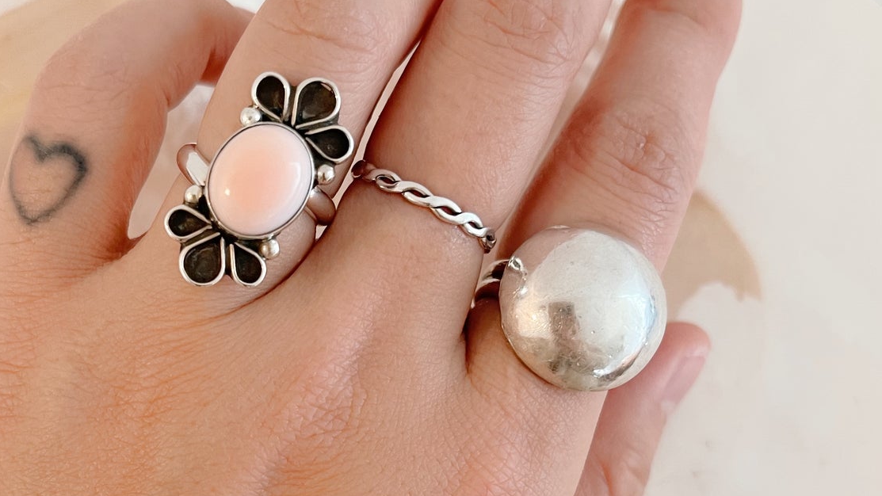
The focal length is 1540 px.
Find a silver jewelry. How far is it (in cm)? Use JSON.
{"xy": [259, 180], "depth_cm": 17.7}
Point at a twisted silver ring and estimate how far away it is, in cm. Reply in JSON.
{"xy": [429, 201], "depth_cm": 19.0}
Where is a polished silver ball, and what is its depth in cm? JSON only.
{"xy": [582, 308], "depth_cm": 18.2}
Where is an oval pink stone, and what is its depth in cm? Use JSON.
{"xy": [261, 180], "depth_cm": 17.7}
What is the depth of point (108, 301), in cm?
19.3
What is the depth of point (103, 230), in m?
0.20
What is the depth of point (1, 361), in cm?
19.7
